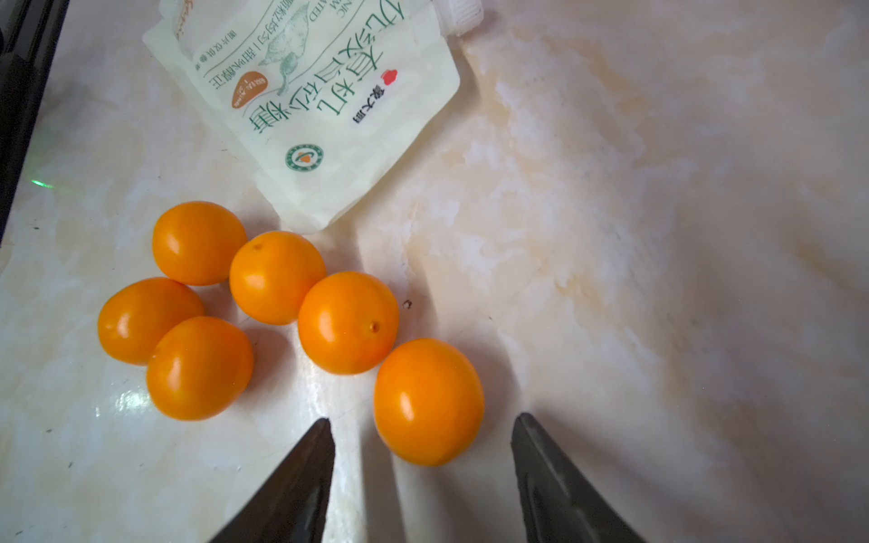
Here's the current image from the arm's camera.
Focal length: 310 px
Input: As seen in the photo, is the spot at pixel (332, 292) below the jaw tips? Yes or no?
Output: No
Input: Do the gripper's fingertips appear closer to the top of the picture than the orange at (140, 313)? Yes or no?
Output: No
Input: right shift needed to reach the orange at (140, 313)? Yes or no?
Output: No
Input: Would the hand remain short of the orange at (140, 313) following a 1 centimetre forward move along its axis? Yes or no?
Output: Yes
